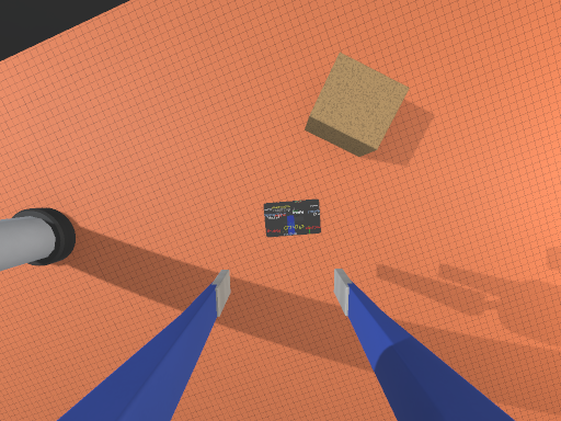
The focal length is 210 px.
Query: Along the viewing direction, how far away is the card located at [292, 217]? Reply in plain English.
Result: Seen from the camera, the card located at [292, 217] lies at a depth of 320 mm.
Query: What's nearer the camera in this picture, the box located at [355, 106] or the spot at [186, 200]? Reply in plain English.
Result: Between the box located at [355, 106] and the spot at [186, 200], the lens is nearest to the box located at [355, 106].
Query: I wonder if the spot at [12, 356] is further away from the camera than the spot at [228, 47]. Return a boolean.
Result: true
Query: Compute the depth of the spot at [267, 146] in camera coordinates. Reply in plain English.
Result: The distance between the lens and the spot at [267, 146] is 309 mm.
Query: what depth is the spot at [513, 105] at
Reply in plain English.
Result: The spot at [513, 105] lies at roughly 295 mm from the camera.
Query: How far is the spot at [20, 170] located from the box located at [355, 106]? Reply in plain English.
Result: In the real scene, the spot at [20, 170] and the box located at [355, 106] are separated by 503 mm, point to point.
